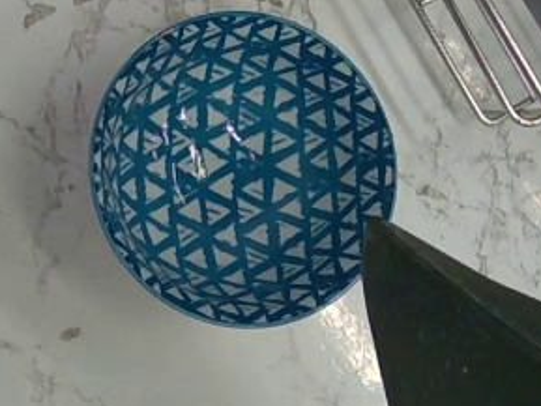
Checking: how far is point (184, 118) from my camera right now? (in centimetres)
31.1 centimetres

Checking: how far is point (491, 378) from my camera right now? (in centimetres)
9.9 centimetres

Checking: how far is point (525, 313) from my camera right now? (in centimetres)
10.4 centimetres

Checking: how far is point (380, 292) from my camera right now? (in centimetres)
14.3 centimetres

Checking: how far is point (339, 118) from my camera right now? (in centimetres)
30.4 centimetres

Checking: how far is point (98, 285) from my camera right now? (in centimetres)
30.8 centimetres

